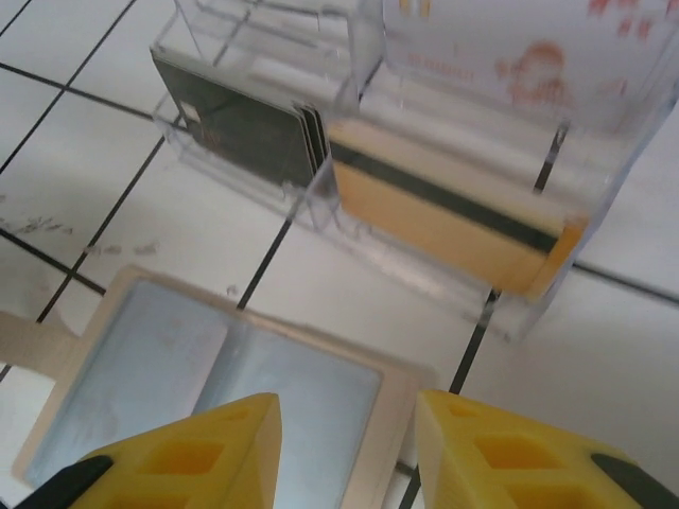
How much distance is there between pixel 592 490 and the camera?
0.180ft

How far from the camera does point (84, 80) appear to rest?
278 mm

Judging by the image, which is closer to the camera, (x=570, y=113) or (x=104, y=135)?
(x=570, y=113)

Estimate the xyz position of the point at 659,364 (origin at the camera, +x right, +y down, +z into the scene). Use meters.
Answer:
(0.115, 0.038, 0.148)

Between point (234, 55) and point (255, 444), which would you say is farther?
point (234, 55)

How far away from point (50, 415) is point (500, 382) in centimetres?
19.8

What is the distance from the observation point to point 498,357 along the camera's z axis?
16.1 centimetres

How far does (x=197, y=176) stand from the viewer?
22.6cm

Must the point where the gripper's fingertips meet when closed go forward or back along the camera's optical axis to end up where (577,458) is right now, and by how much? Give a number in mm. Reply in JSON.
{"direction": "back", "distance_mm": 31}

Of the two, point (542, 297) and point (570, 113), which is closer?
point (570, 113)

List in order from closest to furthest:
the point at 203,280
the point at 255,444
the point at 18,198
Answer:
the point at 255,444 < the point at 203,280 < the point at 18,198

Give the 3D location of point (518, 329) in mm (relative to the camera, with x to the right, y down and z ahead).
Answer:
(70, 27, 163)

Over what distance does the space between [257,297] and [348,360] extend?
5.2 cm

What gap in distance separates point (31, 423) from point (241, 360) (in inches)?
4.41

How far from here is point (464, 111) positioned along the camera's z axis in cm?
20.3

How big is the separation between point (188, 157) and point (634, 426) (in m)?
0.24

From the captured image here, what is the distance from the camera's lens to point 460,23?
13.9 centimetres

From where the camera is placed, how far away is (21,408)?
20.0cm

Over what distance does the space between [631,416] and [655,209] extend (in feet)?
0.27

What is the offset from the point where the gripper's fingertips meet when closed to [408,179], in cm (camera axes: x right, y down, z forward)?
(2.2, -6.2, 5.2)

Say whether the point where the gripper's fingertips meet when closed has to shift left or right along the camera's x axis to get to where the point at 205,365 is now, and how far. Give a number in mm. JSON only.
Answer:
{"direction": "left", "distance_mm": 59}

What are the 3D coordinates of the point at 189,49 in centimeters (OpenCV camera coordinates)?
(-9.5, -13.3, 26.4)

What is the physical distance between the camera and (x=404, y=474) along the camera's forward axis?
15.4 cm

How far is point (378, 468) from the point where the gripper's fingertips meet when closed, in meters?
0.07

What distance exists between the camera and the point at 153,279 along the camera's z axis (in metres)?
0.20

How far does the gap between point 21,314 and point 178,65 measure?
0.16m

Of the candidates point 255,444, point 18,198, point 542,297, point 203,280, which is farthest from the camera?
point 18,198
